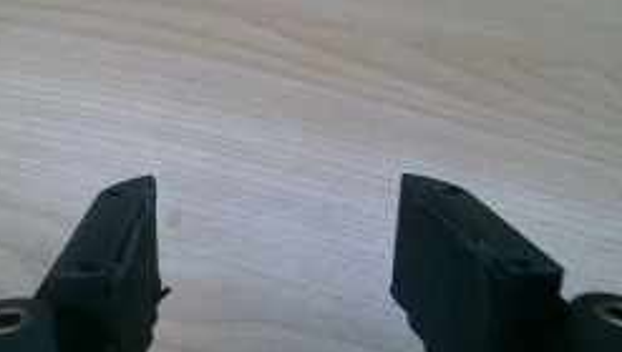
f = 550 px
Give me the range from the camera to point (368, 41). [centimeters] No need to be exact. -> 20cm
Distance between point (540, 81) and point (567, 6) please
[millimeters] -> 38mm
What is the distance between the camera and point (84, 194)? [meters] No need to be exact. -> 0.16m
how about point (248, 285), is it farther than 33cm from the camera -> no
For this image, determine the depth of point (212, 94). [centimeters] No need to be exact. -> 19cm
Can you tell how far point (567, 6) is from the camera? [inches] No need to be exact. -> 8in
